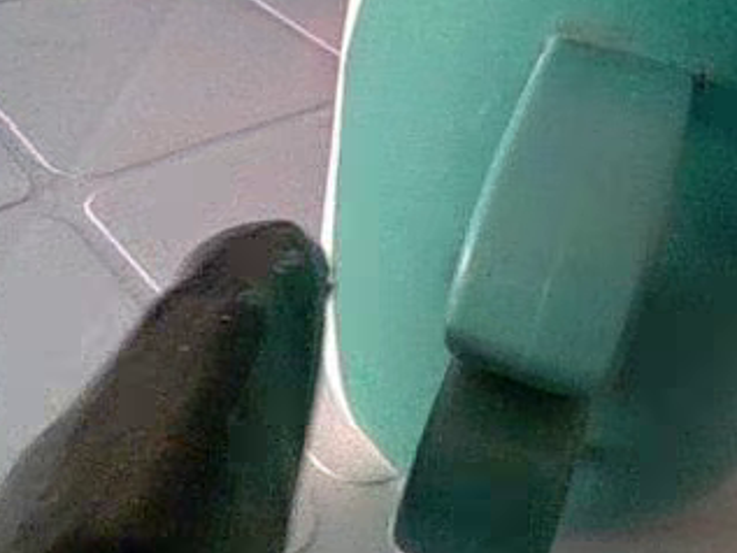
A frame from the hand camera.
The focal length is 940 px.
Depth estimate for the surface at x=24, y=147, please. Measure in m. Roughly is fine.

About 0.22 metres.

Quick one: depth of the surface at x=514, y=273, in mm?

About 81 millimetres.

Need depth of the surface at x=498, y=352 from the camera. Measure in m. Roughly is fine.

About 0.08 metres.

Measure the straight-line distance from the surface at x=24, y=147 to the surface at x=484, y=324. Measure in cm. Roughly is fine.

About 17 centimetres.

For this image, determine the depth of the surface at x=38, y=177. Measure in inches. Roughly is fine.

About 8 inches.

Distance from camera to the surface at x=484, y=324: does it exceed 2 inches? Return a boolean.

True

